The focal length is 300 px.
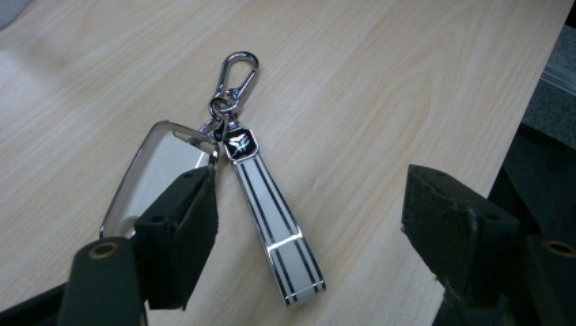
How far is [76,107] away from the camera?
6.40 inches

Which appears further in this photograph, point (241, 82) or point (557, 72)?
point (557, 72)

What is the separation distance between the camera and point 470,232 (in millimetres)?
68

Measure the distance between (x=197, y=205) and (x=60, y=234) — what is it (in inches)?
3.93

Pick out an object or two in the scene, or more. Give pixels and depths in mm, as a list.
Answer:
- key fob strap [275,224]: 129 mm

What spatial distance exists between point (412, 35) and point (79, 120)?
0.704 ft

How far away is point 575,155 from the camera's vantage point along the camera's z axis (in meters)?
0.29

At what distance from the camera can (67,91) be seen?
0.545 ft

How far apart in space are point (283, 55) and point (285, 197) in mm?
94

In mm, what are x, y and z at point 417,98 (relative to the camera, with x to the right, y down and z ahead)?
(80, -40, 181)

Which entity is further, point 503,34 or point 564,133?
point 564,133

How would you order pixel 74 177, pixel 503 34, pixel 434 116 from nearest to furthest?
pixel 74 177 < pixel 434 116 < pixel 503 34

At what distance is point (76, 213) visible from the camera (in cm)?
14.0

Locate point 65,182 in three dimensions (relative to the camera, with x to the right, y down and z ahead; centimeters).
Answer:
(-11.1, 1.0, 14.6)

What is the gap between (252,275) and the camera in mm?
135

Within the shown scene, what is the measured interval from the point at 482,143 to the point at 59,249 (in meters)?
0.23

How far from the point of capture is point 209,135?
0.16m

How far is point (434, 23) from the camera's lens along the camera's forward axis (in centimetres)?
21.0
